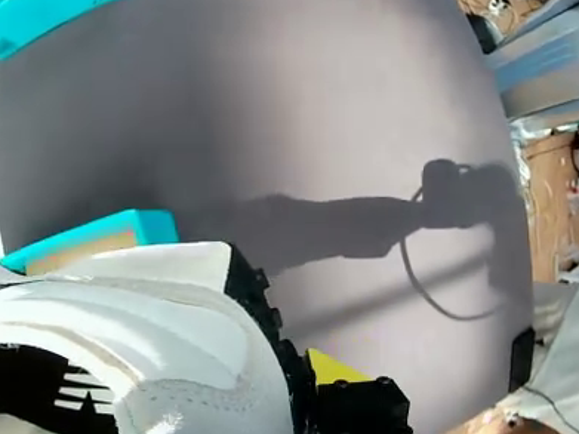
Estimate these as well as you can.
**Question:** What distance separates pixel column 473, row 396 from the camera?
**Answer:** Approx. 50.7 centimetres.

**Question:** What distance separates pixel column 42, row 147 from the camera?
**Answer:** Approx. 38.6 centimetres.

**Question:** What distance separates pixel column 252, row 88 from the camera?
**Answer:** Approx. 43.5 centimetres.

